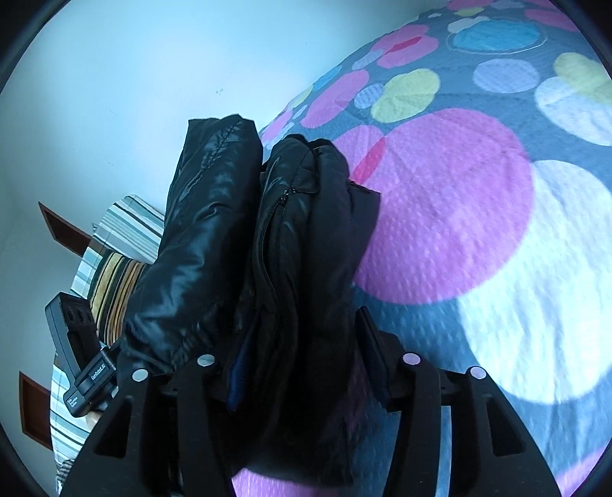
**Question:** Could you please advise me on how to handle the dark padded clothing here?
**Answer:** Grip a thick fold of the fabric gently and lift slowly, taking care not to snag the zip.

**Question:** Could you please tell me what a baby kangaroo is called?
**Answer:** A joey

**Question:** Quick one: depth of the jacket at (230, 237)? No need to be exact.
**Answer:** roughly 114 mm

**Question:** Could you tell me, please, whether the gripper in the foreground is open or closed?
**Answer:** It is open, with its two fingers apart.

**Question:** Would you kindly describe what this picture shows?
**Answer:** A gripper is positioned around a shiny black padded garment on a bed with a colourful dotted cover, with striped pillows and another black device off to the left.

